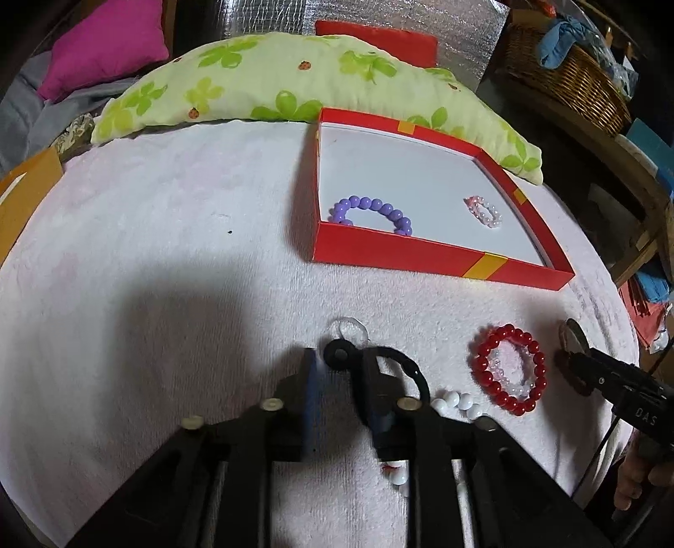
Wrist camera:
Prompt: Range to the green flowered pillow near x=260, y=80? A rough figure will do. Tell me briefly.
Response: Approximately 10 in.

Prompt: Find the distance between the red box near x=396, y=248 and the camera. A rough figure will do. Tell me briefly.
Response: About 6 in.

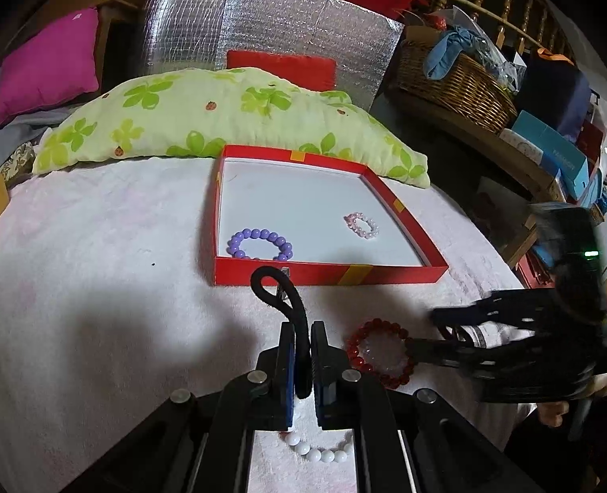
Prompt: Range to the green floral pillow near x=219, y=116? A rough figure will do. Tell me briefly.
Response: Approximately 14 in.

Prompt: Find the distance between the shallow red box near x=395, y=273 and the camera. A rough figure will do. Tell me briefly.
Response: About 9 in.

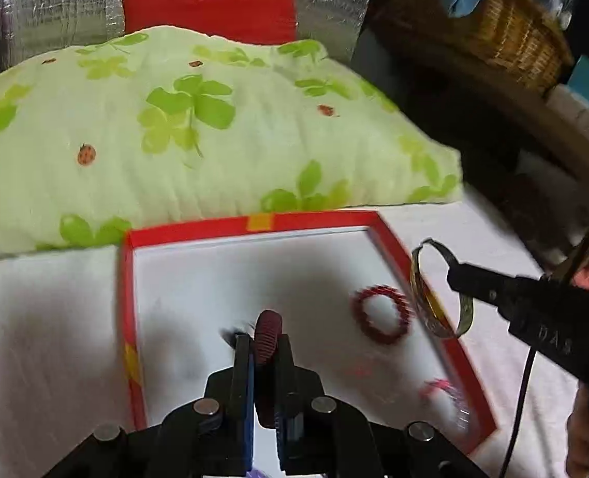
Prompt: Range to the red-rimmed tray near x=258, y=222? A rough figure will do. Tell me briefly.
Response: Approximately 12 in.

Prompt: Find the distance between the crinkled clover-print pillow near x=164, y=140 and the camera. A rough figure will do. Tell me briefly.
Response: About 10 in.

